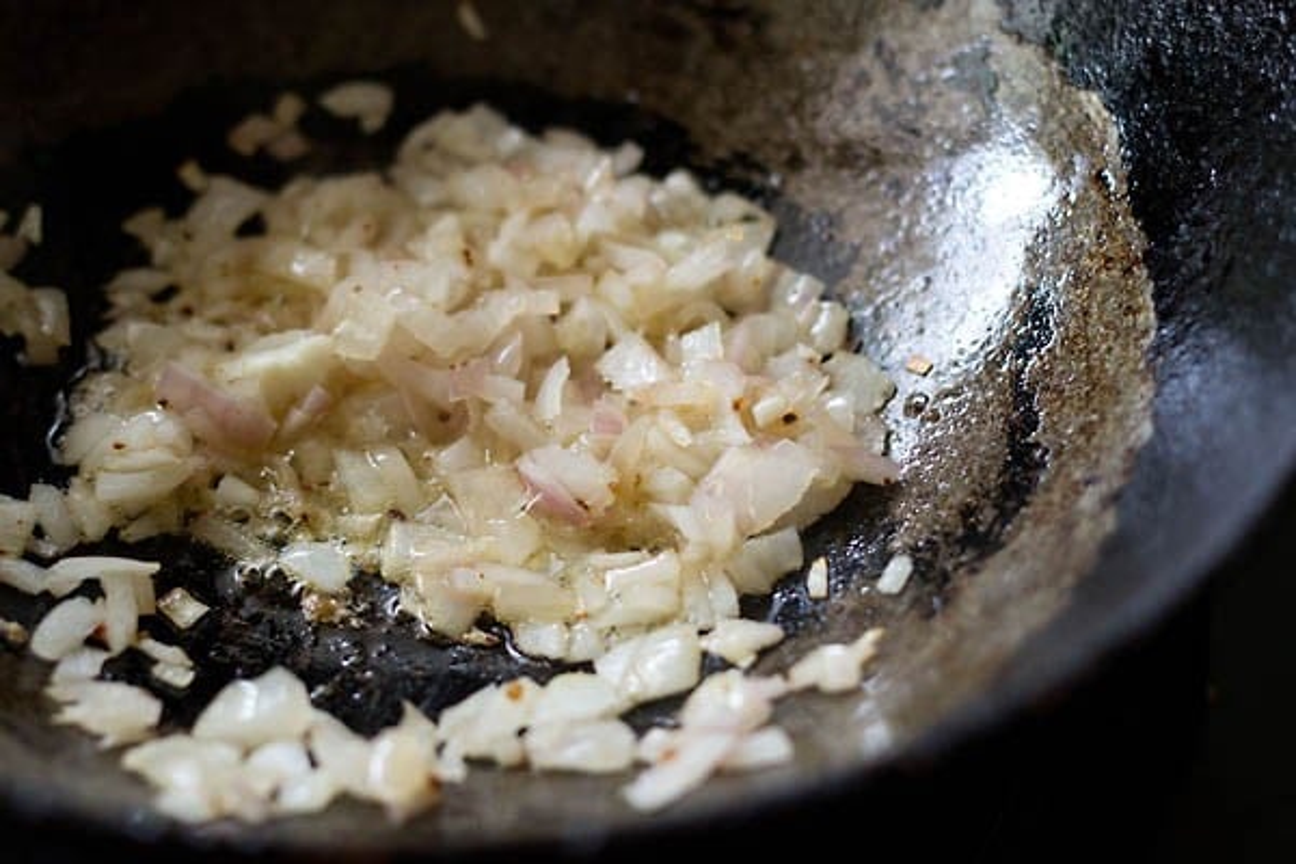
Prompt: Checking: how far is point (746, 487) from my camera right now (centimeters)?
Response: It's 29 centimeters away.

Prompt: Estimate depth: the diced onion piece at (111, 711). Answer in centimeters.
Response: Its depth is about 27 centimeters.

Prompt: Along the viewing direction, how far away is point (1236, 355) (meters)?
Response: The depth is 0.27 meters.

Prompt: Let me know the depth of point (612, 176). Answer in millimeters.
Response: Maybe 347 millimeters.

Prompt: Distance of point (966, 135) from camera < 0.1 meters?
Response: no

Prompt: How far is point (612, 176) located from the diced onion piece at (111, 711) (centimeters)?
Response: approx 12 centimeters

